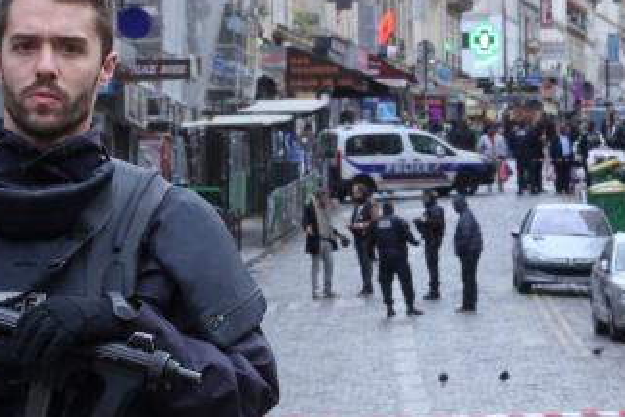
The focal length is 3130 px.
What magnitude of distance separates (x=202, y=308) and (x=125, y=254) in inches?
6.0

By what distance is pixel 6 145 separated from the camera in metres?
5.12

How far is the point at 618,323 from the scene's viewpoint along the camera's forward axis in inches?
1515

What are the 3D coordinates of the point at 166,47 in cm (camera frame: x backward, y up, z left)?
(-6017, 311, 281)

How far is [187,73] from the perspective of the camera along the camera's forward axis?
50147 mm

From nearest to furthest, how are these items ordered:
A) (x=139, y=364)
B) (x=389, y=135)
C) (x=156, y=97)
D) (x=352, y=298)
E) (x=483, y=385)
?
(x=139, y=364), (x=483, y=385), (x=352, y=298), (x=156, y=97), (x=389, y=135)

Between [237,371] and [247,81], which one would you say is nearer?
[237,371]

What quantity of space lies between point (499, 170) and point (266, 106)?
9.72 m

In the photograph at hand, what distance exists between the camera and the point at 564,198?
71.0 meters

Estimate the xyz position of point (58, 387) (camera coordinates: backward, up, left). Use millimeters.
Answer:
(-4908, -281, 399)

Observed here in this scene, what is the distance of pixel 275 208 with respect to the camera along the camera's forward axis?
6013 centimetres

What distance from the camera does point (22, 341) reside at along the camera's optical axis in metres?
4.83

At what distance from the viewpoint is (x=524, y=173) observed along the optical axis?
7233 centimetres

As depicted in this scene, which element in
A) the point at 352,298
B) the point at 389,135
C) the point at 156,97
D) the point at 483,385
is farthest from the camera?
the point at 389,135

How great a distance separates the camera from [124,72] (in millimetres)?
49312

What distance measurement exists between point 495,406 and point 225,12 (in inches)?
1754

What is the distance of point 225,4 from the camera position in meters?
73.9

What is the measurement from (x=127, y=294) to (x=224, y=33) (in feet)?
228

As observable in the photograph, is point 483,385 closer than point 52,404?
No

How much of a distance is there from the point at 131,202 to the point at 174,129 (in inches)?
2266

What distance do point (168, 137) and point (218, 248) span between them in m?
56.2

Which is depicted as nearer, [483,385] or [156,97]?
[483,385]

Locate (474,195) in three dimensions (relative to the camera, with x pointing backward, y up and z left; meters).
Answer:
(-72.17, 0.31, -3.72)
